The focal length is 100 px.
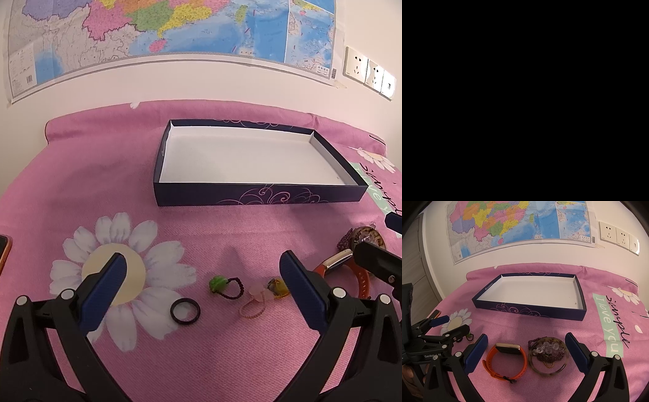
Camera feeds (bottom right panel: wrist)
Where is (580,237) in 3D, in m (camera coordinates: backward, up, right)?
(-0.250, 0.283, 0.219)

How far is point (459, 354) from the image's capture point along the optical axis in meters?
0.06

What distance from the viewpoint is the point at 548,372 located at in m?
0.11

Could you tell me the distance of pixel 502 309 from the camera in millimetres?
229

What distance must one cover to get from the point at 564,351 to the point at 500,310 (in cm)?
17.5

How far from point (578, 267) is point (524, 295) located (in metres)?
0.27

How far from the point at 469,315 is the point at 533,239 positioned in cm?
38.3

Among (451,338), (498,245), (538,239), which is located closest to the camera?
(451,338)

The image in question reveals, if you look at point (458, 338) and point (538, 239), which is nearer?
point (458, 338)

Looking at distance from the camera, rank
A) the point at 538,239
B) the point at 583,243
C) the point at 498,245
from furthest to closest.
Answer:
the point at 498,245
the point at 538,239
the point at 583,243

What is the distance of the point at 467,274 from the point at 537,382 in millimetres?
708

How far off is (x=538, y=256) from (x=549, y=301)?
251 millimetres

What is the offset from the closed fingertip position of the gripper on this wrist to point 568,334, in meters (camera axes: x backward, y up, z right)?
(0.029, 0.005, 0.048)

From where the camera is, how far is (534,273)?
0.33 m

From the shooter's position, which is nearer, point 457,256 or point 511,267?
point 511,267

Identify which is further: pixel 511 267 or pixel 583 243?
pixel 511 267

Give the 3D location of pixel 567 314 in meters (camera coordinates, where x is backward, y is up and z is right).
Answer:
(-0.177, -0.014, 0.085)

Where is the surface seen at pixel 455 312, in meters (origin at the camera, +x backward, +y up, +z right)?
(-0.266, -0.016, -0.250)

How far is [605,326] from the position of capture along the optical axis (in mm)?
150

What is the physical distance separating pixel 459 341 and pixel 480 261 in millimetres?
493

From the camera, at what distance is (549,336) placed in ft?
0.54

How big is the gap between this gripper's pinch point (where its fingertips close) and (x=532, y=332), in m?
0.05

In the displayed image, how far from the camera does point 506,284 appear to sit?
34.7 cm

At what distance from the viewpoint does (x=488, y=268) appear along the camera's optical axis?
18.97 inches

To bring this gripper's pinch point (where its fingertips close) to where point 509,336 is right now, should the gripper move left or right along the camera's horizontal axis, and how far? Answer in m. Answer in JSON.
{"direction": "left", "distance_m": 0.032}

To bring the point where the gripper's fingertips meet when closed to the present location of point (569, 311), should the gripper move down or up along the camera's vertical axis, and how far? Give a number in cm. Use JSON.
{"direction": "up", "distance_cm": 3.0}

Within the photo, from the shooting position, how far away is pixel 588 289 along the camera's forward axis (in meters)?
0.26
